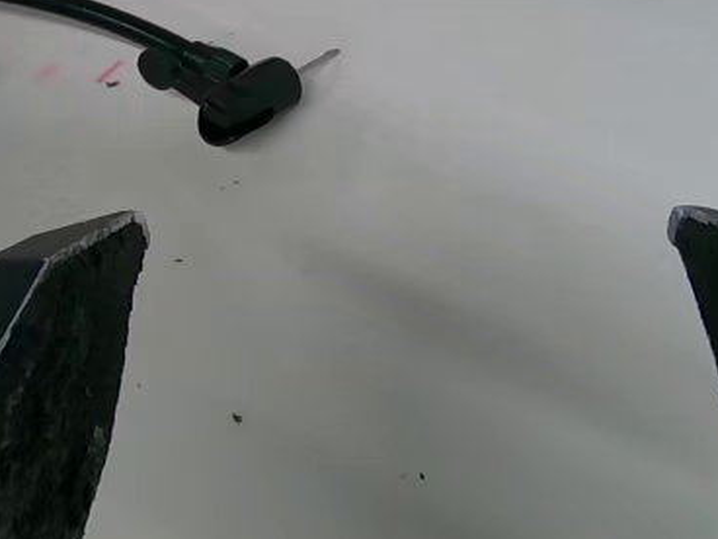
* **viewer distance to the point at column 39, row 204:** 8.0 inches.
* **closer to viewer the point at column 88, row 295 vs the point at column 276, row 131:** The point at column 88, row 295.
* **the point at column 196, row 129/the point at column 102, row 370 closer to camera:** The point at column 102, row 370.
